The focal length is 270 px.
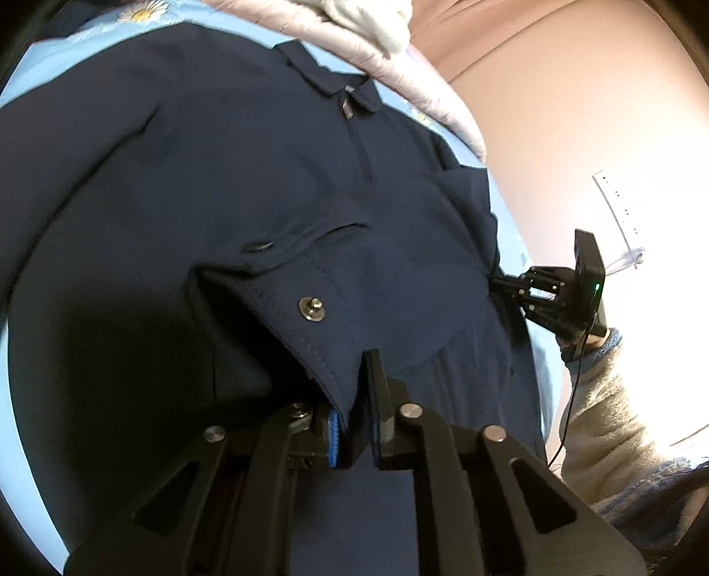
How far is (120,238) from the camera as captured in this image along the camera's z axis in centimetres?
9.1

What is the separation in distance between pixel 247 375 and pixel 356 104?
13.73 inches

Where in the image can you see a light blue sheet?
(25, 86)

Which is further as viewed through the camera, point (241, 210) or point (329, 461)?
point (241, 210)

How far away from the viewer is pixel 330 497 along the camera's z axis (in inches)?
4.37

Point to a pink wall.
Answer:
(576, 110)

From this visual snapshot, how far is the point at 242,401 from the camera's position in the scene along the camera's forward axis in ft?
0.35

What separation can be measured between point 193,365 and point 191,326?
18 mm

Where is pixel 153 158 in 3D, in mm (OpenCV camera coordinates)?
(-113, -75, 111)

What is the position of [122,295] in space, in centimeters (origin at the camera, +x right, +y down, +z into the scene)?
(-10.0, 0.2, 8.7)

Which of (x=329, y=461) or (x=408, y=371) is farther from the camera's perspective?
(x=408, y=371)

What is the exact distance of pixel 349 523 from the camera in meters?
0.11

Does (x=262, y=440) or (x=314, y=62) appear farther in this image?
(x=314, y=62)

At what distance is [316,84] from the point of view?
24.6 cm

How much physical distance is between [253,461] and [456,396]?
18.3cm

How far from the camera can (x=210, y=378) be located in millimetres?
103

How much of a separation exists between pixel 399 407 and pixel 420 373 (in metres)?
0.11

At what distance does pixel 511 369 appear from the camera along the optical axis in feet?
0.91

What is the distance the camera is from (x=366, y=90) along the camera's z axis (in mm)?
326

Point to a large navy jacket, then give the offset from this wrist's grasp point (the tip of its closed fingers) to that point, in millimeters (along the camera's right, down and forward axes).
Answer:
[221, 177], offset (-77, -102, 8)
